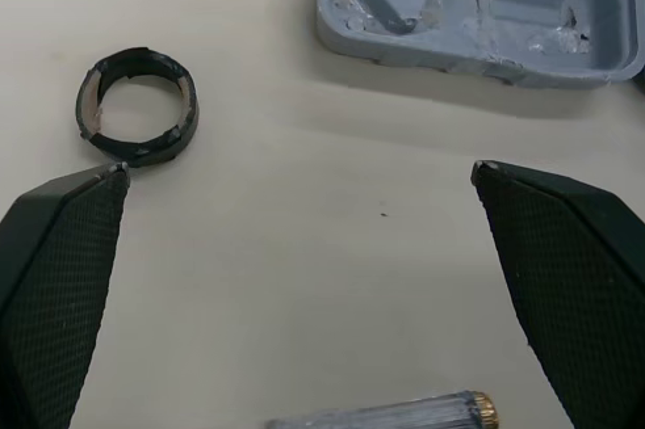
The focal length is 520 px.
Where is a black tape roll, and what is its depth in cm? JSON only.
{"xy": [137, 62], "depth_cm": 19.2}
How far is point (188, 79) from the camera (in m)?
0.186
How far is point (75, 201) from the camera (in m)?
0.076
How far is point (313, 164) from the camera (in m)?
0.187
